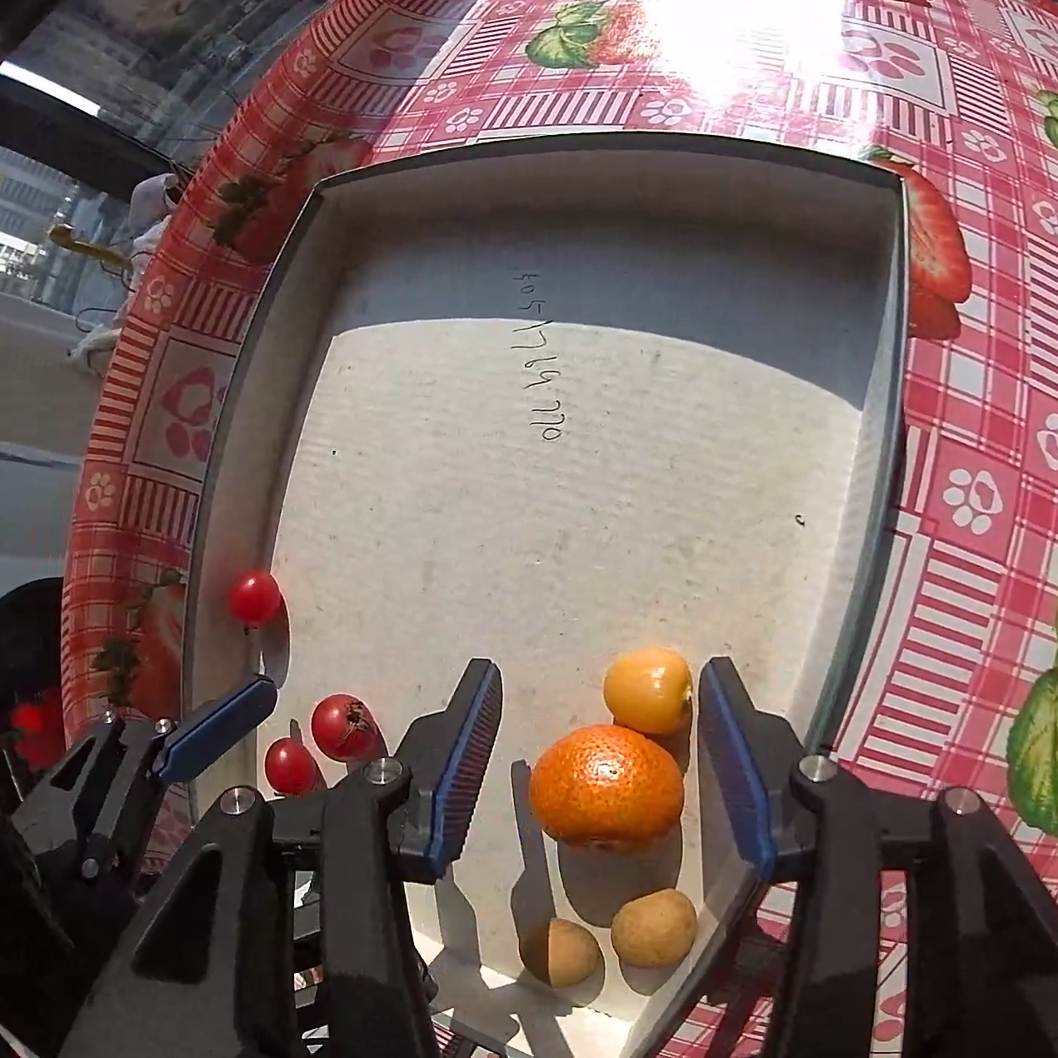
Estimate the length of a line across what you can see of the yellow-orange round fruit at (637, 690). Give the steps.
Real size ≈ 2.2 cm
Endpoints: (602, 688), (691, 695)
Size in the image = √((691 - 602)² + (695 - 688)²) = 89 px
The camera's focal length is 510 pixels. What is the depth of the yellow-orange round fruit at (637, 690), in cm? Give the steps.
Distance = focal length · real size / size in the image = 510 · 2.2 / 89 = 12.6 cm
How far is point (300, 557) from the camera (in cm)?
17.2
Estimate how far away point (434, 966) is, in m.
0.140
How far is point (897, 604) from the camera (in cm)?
11.9
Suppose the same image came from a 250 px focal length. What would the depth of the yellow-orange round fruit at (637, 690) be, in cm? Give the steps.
Distance = focal length · real size / size in the image = 250 · 2.2 / 89 = 6.2 cm
